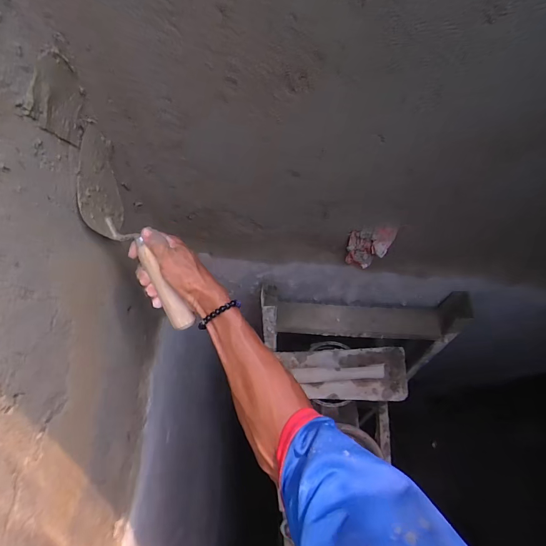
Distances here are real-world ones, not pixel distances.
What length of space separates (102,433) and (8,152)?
403 millimetres

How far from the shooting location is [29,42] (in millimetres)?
324

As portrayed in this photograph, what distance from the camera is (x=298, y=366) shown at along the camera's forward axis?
3.388 feet

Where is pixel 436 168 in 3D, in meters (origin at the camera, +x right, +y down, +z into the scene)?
(0.234, -0.148, 0.499)

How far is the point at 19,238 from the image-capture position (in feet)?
1.067

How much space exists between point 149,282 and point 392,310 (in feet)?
2.306

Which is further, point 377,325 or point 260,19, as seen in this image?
point 377,325

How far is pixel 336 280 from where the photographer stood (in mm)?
880

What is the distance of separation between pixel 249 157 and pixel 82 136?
0.209 m

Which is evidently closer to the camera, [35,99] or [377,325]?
[35,99]

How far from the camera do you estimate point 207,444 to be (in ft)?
5.319

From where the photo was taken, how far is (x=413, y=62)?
357 millimetres

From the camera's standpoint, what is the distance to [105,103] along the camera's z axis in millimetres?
422

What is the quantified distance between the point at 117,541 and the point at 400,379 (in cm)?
77.7

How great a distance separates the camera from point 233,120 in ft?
1.431

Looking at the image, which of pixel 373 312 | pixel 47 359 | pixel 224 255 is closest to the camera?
pixel 47 359

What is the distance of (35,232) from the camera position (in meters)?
0.348

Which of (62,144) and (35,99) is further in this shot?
(62,144)

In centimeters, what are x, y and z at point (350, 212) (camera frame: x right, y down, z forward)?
(13.2, -10.3, 60.0)

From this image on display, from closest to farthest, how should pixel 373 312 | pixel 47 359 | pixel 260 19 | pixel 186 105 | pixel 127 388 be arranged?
pixel 260 19
pixel 47 359
pixel 186 105
pixel 127 388
pixel 373 312

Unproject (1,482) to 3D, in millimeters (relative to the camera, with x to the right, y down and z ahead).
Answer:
(-245, 189, 316)

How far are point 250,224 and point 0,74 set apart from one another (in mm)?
408

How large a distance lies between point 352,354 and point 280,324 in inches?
9.36
